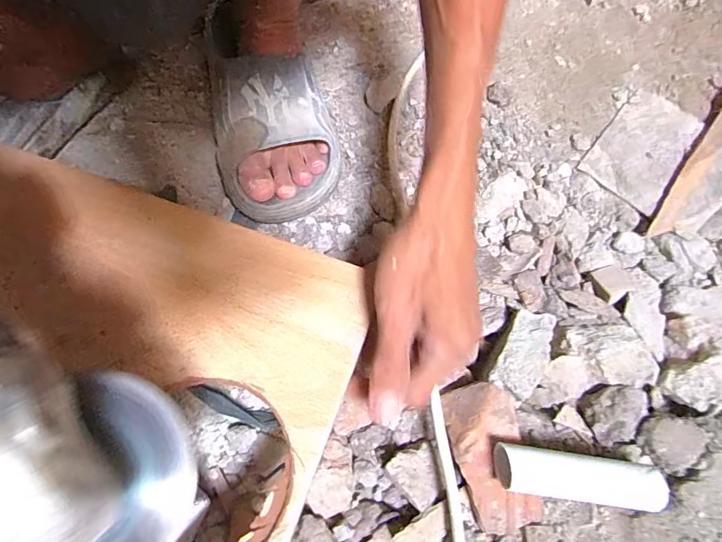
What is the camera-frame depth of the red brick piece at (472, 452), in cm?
33.5
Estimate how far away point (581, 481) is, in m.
0.305
